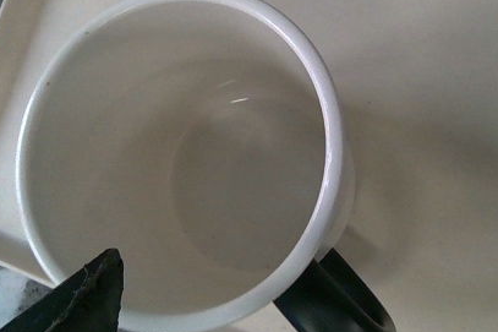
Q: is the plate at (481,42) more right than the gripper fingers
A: Yep.
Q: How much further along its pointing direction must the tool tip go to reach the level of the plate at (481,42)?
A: About 12.4 cm along the axis.
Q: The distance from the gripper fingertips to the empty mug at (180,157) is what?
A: I estimate 13.3 cm.
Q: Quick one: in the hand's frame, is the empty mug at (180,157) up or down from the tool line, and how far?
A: Shift 4.1 cm down.
